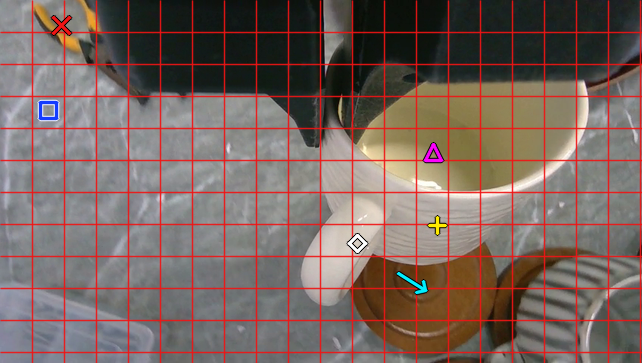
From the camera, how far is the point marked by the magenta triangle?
~0.186m

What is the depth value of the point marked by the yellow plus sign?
~0.119m

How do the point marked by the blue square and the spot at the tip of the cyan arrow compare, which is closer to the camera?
the spot at the tip of the cyan arrow

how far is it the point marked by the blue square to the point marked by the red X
~0.096m

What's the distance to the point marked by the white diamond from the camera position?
~0.108m

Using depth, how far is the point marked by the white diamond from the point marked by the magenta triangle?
~0.102m

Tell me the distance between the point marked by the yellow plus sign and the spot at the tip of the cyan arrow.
~0.151m

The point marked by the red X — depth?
~0.345m

